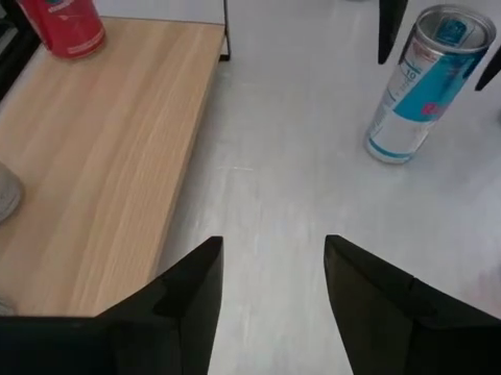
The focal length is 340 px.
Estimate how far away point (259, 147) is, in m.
0.35
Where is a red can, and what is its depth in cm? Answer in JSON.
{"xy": [66, 21], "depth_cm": 31.9}
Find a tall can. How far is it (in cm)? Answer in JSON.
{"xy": [453, 32], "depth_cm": 24.1}
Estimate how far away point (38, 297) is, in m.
0.24
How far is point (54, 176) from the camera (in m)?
0.29
